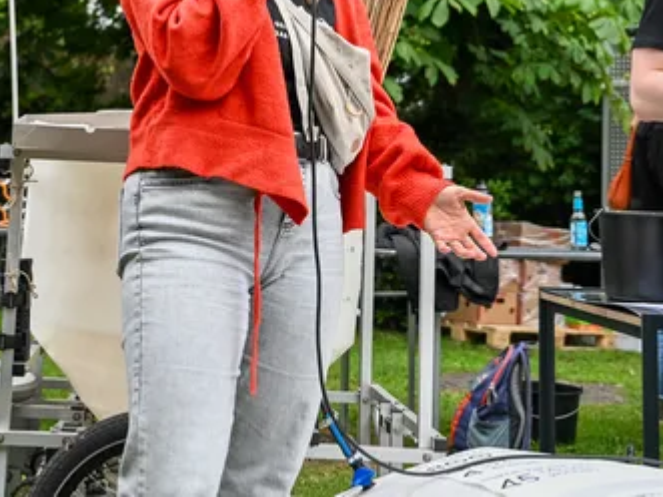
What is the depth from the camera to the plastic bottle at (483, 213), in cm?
562.9
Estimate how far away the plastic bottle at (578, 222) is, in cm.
723.0
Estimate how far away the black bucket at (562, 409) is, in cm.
582.4
